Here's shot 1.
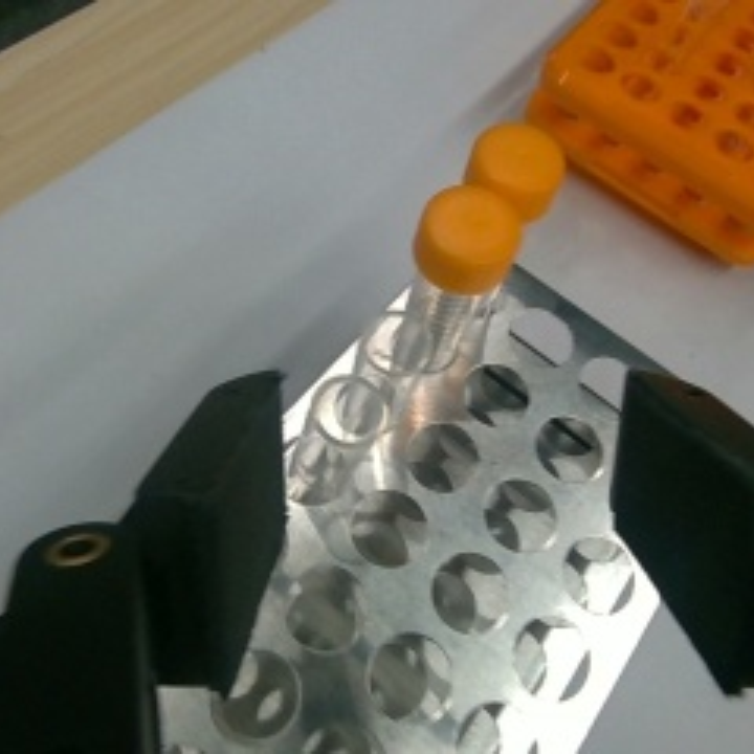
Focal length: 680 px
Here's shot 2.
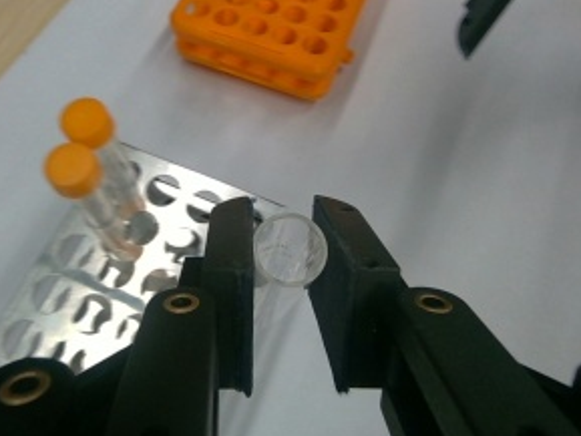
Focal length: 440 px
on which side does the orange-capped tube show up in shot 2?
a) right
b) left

b

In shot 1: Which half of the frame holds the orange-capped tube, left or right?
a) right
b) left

a

